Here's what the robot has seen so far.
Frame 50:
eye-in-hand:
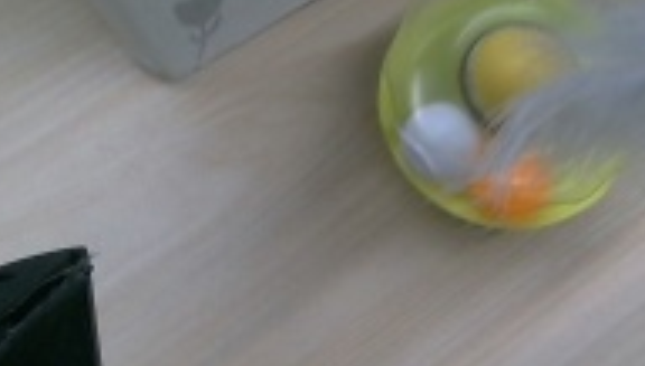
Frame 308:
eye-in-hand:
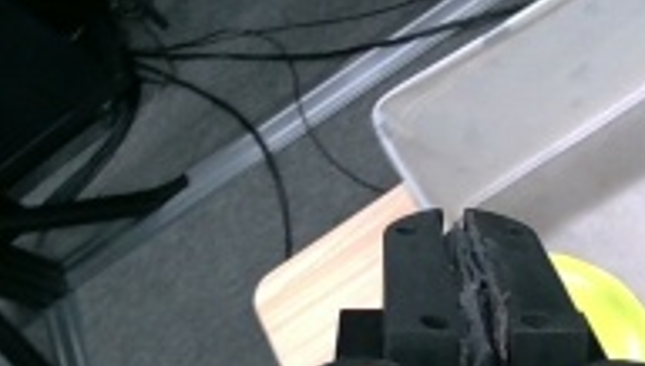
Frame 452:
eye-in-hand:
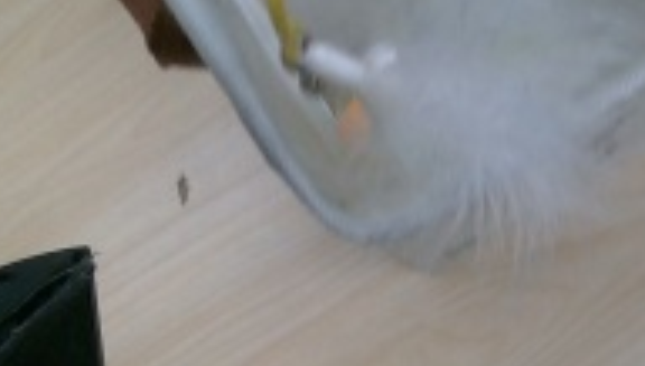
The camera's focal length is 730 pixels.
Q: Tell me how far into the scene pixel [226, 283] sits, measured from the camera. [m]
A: 0.367
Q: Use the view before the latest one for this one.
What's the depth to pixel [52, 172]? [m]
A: 1.794
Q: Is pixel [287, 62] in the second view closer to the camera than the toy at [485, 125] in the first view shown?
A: no
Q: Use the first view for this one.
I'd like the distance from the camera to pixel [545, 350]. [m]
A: 0.256
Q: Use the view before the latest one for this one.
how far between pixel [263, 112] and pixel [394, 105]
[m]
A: 1.155
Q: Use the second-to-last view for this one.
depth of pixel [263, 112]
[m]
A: 1.595
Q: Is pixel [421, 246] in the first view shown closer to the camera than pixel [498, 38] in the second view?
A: yes
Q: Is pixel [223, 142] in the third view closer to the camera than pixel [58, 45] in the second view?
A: yes
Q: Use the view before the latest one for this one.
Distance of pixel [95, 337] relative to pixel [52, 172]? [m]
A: 0.450
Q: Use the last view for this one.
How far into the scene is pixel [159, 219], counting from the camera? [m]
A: 0.382
